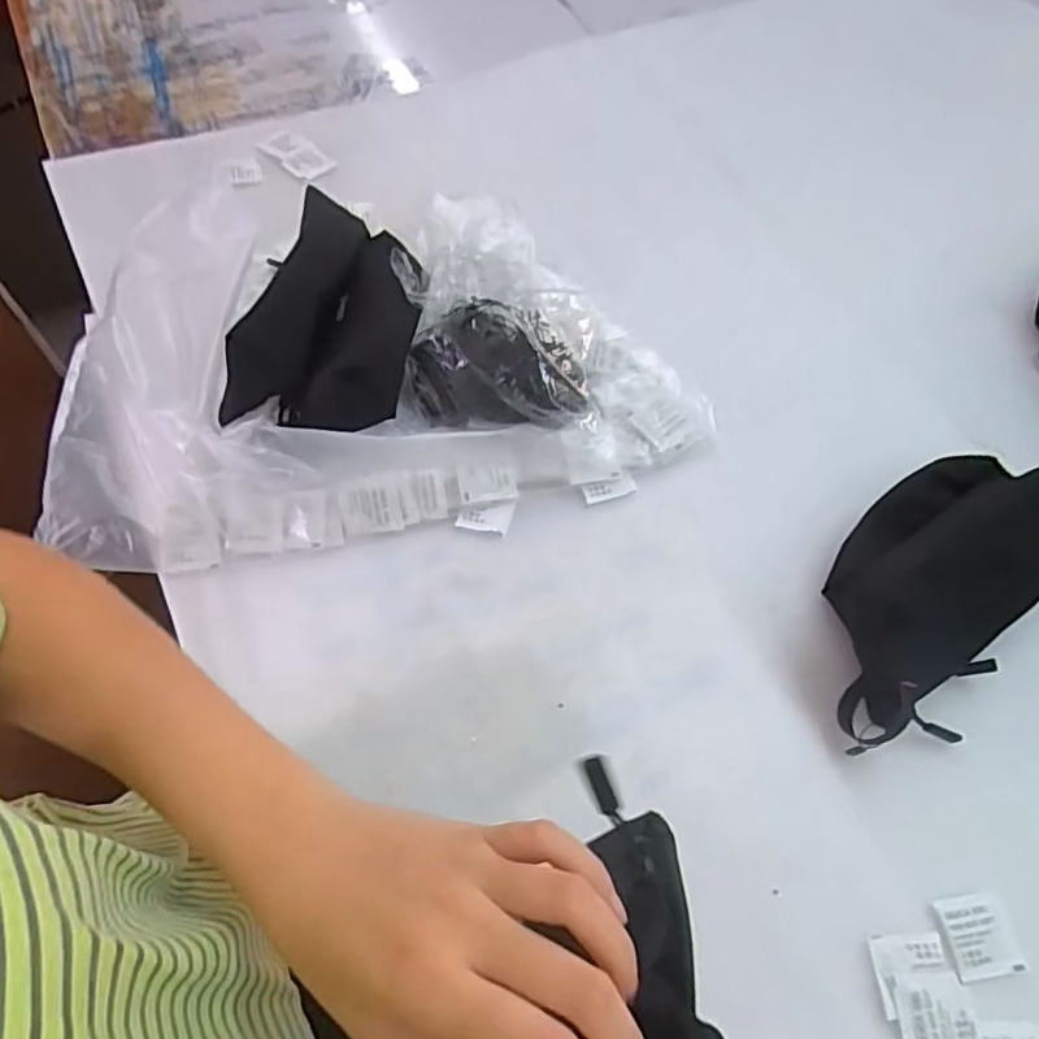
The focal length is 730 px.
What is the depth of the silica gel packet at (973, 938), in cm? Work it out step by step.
Opposite edges: (963, 895), (996, 979)
True span ~ 5.0 cm
Span in pixels = sqrt((996 - 963)**2 + (979 - 895)**2) = 90 px
Depth = focal length * true span / span in pixels = 730 * 5.0 / 90 = 40.6 cm
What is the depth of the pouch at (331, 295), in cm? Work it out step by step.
Opposite edges: (315, 188), (317, 431)
True span ~ 17.3 cm
Span in pixels = sqrt((317 - 315)**2 + (431 - 188)**2) = 243 px
Depth = focal length * true span / span in pixels = 730 * 17.3 / 243 = 52.0 cm
